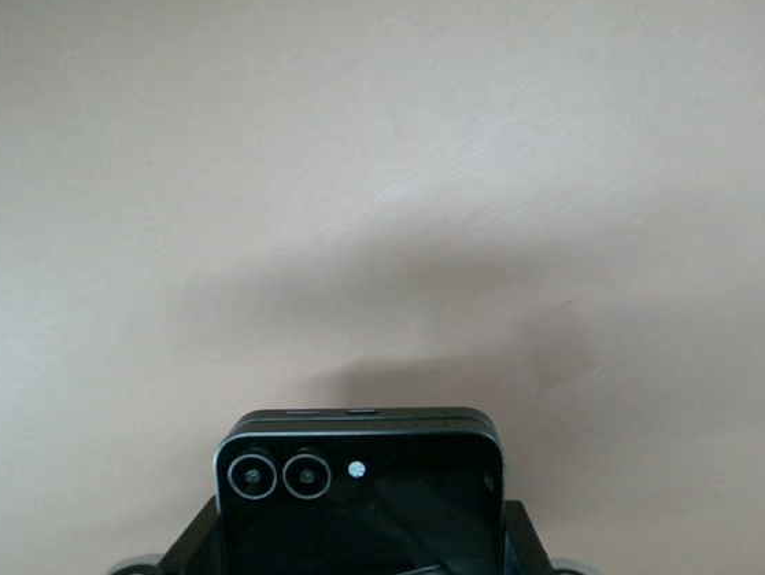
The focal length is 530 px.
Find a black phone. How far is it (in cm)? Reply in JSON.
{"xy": [361, 516], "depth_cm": 13.0}
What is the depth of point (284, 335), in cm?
21.3
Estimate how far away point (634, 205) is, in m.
0.19
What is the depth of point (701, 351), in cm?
20.1
